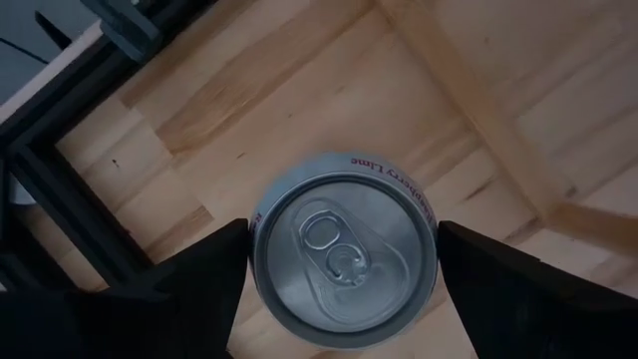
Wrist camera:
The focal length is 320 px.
### How far does pixel (337, 335) lie from the point of view of this shot?
Options: 53 millimeters | 101 millimeters
101 millimeters

### Can you tell how far pixel (27, 36) is from the camera?
Options: 306 millimeters | 133 millimeters | 201 millimeters | 87 millimeters
201 millimeters

### depth of pixel (403, 76)
Options: 114 millimeters | 344 millimeters | 199 millimeters
199 millimeters

### Taking depth into account, what's the distance between pixel (403, 76) and pixel (250, 202)?
Options: 82 millimeters | 53 millimeters | 192 millimeters | 125 millimeters
125 millimeters

